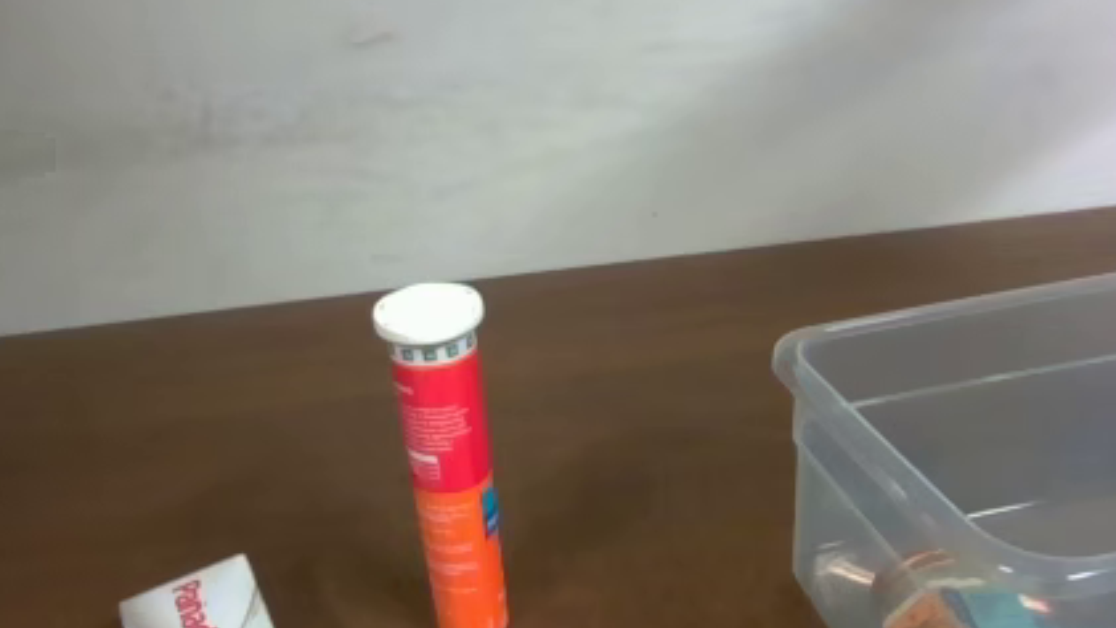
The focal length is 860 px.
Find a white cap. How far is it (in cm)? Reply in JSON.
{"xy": [428, 314], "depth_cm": 26.7}
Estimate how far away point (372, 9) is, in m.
0.537
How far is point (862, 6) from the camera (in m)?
0.545
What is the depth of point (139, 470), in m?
0.455
